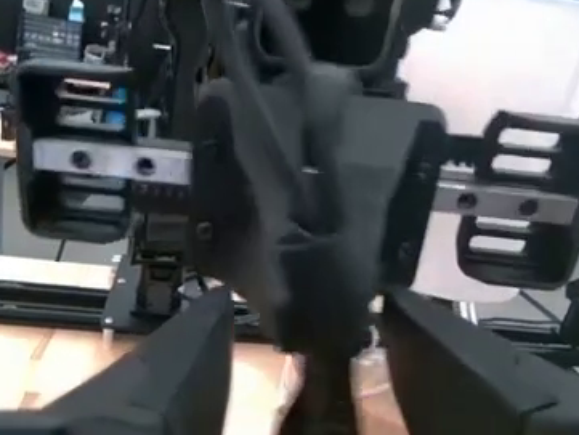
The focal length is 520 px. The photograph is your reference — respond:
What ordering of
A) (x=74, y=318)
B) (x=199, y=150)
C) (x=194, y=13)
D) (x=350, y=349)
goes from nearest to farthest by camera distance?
(x=350, y=349), (x=199, y=150), (x=194, y=13), (x=74, y=318)

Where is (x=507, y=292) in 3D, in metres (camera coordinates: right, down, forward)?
(0.186, 0.065, 0.452)

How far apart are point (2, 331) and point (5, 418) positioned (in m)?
0.627

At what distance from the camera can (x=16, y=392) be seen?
483 mm

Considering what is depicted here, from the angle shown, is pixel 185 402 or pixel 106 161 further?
pixel 106 161

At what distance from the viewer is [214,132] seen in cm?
14.7

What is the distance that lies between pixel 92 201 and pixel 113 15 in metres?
4.393

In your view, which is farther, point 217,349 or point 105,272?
point 105,272

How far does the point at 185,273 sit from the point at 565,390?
0.582 metres

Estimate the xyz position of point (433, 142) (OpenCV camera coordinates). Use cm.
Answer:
(4.3, -2.3, 15.9)

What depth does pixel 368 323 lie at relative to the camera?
0.102 metres

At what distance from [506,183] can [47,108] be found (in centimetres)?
15.3

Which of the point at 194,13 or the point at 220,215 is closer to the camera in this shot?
the point at 220,215

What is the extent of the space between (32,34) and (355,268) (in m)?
4.572

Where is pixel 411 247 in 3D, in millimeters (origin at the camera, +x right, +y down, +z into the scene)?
(38, 10, 165)

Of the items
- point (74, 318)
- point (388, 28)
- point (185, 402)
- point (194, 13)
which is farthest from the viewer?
point (74, 318)

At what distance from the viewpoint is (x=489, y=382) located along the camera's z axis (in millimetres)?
66

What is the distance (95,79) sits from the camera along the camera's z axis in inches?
6.24

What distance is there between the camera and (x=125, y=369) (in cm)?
6.9

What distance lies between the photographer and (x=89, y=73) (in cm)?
15.8

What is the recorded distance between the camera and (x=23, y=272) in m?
0.686

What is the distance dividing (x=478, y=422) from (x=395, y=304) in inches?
1.25

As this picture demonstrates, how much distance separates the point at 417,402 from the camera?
0.089 meters
